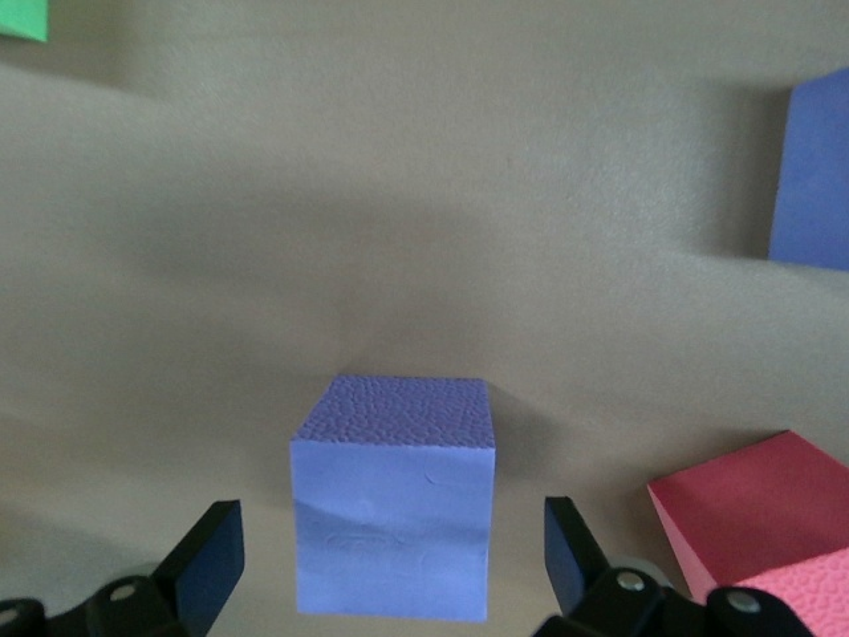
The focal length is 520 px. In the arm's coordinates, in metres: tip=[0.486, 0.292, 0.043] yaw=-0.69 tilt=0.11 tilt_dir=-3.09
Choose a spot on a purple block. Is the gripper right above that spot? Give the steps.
Purple block: at (393, 511)
Going straight down, the gripper lands at: (393, 507)
Offset right in the image ≈ 0.002 m
Offset up in the image ≈ 0.010 m
Image right, in the arm's axes = (cos(yaw), sin(yaw)) = (cos(-0.69), sin(-0.69)) = (0.771, -0.637)
Image up, in the arm's axes = (-sin(yaw), cos(yaw)) = (0.637, 0.771)
Move = offset right × image right + offset up × image up = 0.002 × (0.771, -0.637) + 0.010 × (0.637, 0.771) = (0.008, 0.006) m
Goal = tip + move = (0.486, 0.292) + (0.008, 0.006) = (0.494, 0.298) m
Length of the move = √(0.008² + 0.006²) = 0.010 m
Lined up (within 0.02 m)? 0.010 < 0.02, so yes
